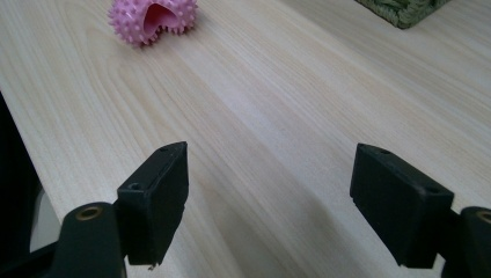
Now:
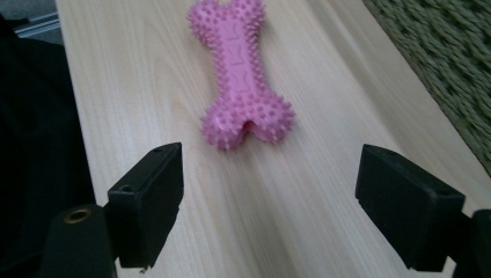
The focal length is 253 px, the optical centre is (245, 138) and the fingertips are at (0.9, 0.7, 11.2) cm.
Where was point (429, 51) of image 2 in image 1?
out of view
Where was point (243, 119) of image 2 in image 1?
[147, 1]
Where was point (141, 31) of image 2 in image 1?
out of view
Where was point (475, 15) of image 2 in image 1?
out of view
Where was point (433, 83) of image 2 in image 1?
out of view
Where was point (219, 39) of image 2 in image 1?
out of view
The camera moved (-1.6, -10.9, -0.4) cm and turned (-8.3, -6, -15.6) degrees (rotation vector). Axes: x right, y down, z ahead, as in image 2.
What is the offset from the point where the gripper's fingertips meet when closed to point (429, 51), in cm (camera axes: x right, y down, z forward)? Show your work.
Match in image 1: out of view, so can't triangulate
Depth by eye ~ 17.1 cm
Right of the camera ~ 12.6 cm
Down from the camera ~ -6.0 cm
From the fingertips = (right, down, depth) - fingertips = (12.6, -6.0, 17.1) - (0.9, 0.7, 11.2) = (11.7, -6.7, 5.9) cm
If I closed now, would that point be between the fingertips? no
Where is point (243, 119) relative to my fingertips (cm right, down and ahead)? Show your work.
Match in image 1: (147, 1)
Lens distortion: small
Corrected for the turn = (147, 1) rotated by (8.3, 6, 15.6) degrees = (216, -66)
Shift in y = -66 - 119 = -185 px
Pixels from centre = -66 - 138 = -204 px
Depth = (focal length * move down - pixels from centre * move ahead) / shift = (253 * (-10.9) - (-204) * (-0.4)) / (-185) = (-2757.7 - 81.6) / (-185) = -2839.3 / (-185) = 15.3 cm
Right of the camera = (x - centre x) * depth / focal length = (243 - 245) * 15.3 / 253 = -0.1 cm
Down from the camera = (y - centre y) * depth / focal length = (119 - 138) * 15.3 / 253 = -1.1 cm
From the fingertips = (right, down, depth) - fingertips = (-0.1, -1.1, 15.3) - (0.9, 0.7, 11.2) = (-1.0, -1.8, 4.1) cm
If I closed now, would that point be between the fingertips? no
